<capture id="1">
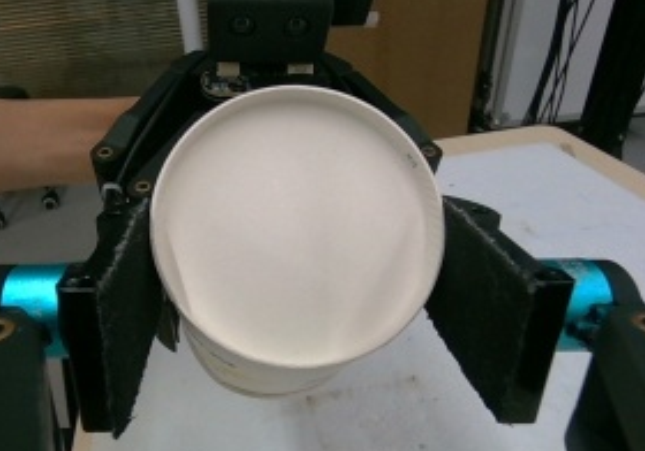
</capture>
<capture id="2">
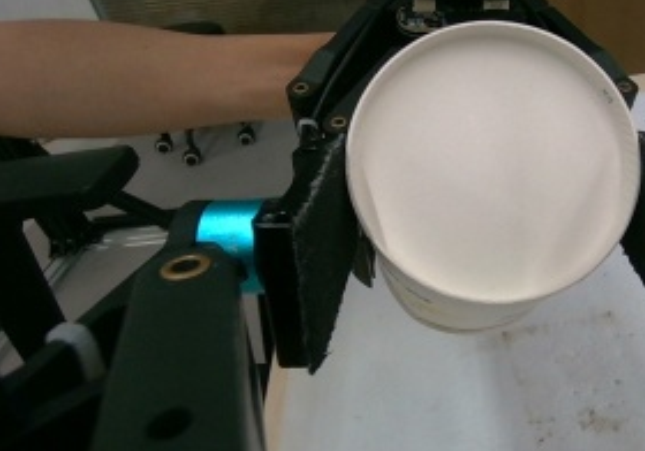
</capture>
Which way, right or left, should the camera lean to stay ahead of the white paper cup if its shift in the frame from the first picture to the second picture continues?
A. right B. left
A. right
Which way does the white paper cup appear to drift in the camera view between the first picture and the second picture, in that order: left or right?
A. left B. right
B. right
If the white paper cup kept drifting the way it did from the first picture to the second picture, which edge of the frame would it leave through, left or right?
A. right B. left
A. right
